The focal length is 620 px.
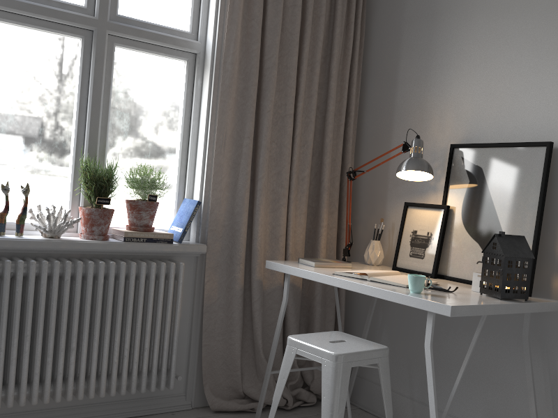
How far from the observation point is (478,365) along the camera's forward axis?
2.72 meters

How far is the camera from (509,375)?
8.52 ft

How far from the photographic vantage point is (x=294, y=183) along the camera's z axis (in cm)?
315

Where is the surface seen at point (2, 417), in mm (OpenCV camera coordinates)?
(-1157, 874, 2550)

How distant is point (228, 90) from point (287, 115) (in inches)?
13.4

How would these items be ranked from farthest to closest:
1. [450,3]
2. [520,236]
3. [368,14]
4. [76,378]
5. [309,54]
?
[368,14] > [309,54] > [450,3] > [76,378] > [520,236]

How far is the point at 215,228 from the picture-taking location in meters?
2.98

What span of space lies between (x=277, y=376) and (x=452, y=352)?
887 mm

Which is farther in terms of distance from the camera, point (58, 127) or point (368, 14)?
point (368, 14)

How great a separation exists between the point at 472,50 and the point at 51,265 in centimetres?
209

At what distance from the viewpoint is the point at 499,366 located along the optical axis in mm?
2637

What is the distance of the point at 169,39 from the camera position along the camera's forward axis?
294cm

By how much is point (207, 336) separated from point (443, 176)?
137 cm

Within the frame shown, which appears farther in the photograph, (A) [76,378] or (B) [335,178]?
(B) [335,178]

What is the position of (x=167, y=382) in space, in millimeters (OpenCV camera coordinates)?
(-520, 809, 2868)

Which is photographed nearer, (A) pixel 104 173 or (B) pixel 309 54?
(A) pixel 104 173

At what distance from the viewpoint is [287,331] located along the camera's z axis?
3161 mm

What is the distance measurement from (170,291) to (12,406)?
2.62 ft

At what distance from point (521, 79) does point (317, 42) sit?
1057 mm

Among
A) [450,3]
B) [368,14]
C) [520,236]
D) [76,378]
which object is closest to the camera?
[520,236]

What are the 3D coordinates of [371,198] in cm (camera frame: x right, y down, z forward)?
(50, -6, 334)

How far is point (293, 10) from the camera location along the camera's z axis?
10.2 ft

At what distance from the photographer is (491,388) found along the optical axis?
2663 millimetres
